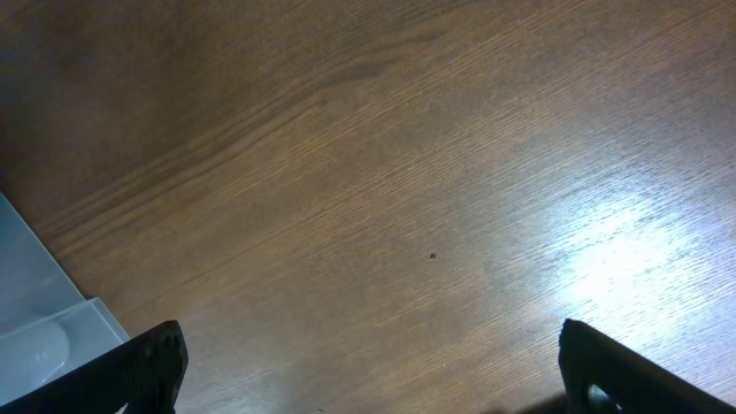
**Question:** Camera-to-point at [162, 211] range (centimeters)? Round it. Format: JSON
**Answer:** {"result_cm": 31}

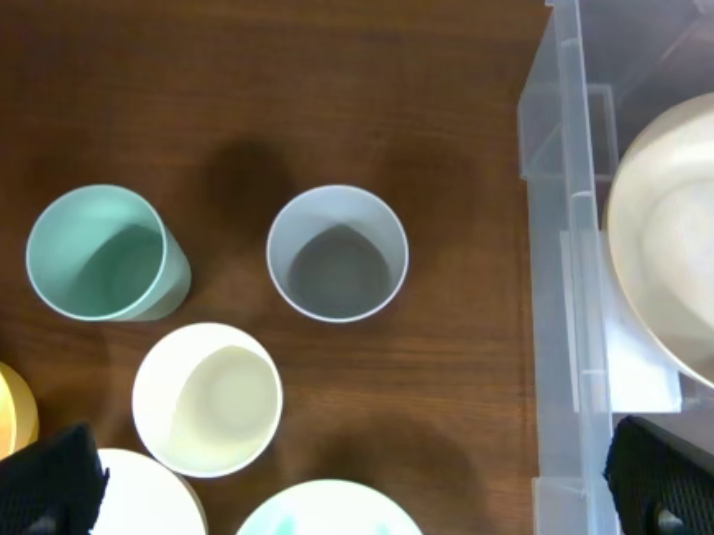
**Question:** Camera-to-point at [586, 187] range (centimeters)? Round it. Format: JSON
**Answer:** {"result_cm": 24}

